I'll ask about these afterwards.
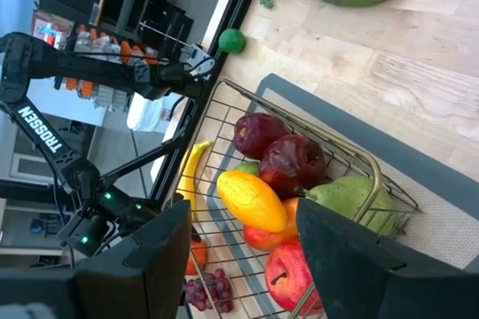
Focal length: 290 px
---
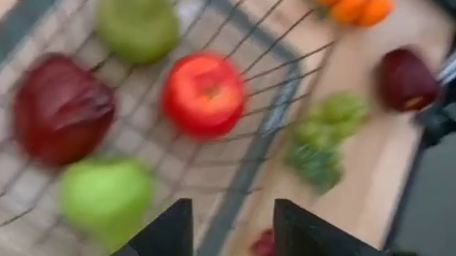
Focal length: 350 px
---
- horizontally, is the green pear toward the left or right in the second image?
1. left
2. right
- 1.
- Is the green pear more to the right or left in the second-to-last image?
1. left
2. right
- 2.
